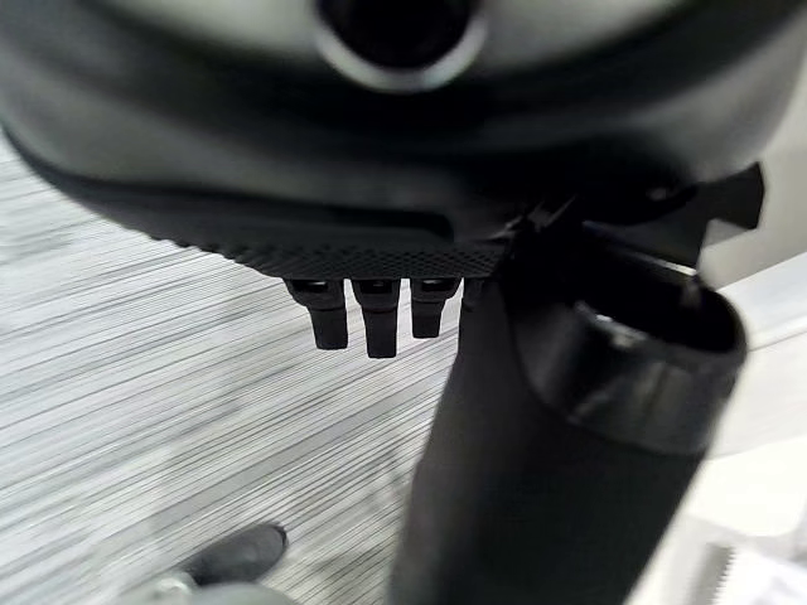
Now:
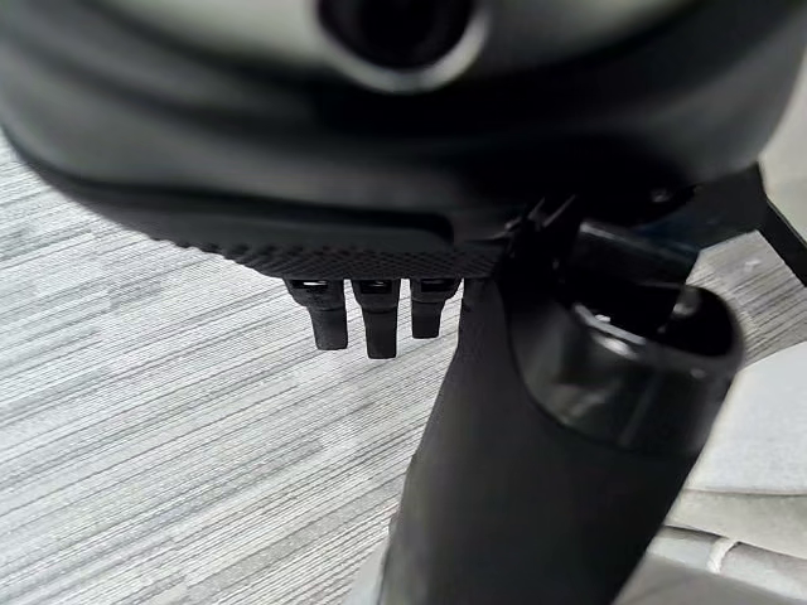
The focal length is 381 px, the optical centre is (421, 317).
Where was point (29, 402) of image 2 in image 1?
out of view
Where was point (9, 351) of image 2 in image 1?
out of view
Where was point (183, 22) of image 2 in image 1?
on the gripper
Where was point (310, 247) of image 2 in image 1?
on the gripper
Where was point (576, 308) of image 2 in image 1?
on the gripper
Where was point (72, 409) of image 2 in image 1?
out of view
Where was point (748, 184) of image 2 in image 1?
on the gripper
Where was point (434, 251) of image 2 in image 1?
on the gripper
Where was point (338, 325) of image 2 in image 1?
on the gripper
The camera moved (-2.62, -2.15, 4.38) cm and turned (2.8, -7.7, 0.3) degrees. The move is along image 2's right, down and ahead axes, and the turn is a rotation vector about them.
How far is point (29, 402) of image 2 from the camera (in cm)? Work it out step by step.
Same point in image 1: out of view, so can't triangulate
Depth by eye ≈ 51.8 cm
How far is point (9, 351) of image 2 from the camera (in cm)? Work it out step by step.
Same point in image 1: out of view, so can't triangulate
Depth by eye ≈ 53.4 cm
